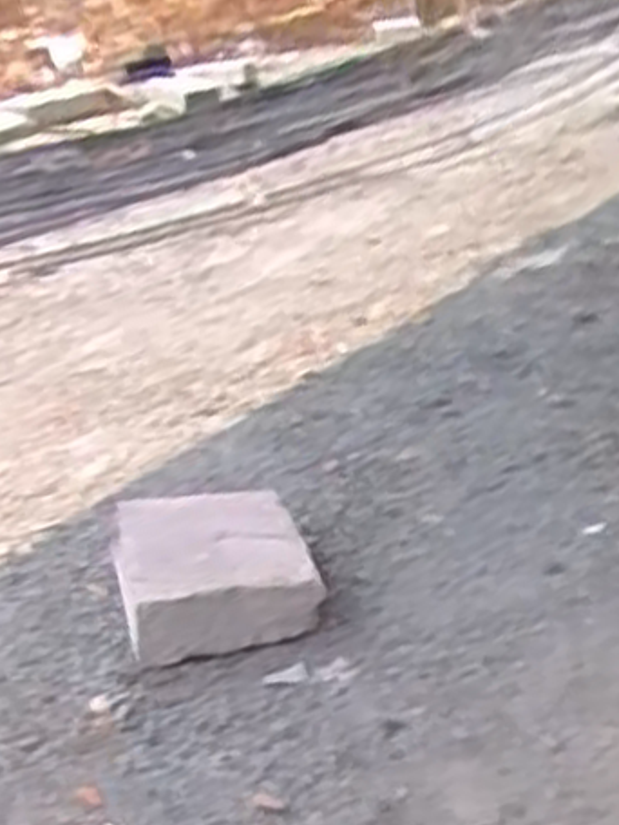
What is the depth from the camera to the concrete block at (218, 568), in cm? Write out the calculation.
Opposite edges: (116, 578), (322, 578)
Physical size across the line of sight ≈ 22.0 cm
Size in pixels = 322 − 116 = 206 px
Focal length ≈ 1320 px
Depth = focal length × physical size ÷ size in pixels = 1320 × 22.0 ÷ 206 = 141.0 cm
